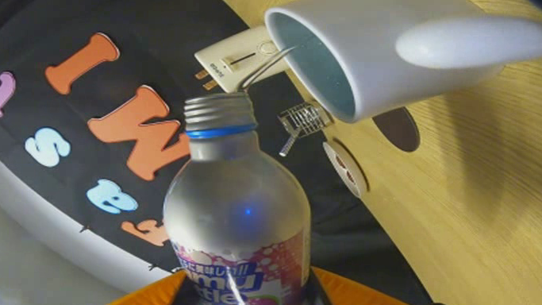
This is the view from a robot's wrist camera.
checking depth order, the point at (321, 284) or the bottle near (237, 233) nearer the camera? bottle near (237, 233)
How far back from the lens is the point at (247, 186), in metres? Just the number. 0.095
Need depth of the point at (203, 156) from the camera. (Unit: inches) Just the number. 3.9
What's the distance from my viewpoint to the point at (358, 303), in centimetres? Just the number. 9.0
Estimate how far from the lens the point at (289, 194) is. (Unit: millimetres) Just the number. 102
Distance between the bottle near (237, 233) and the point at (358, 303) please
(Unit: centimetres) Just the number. 6.5
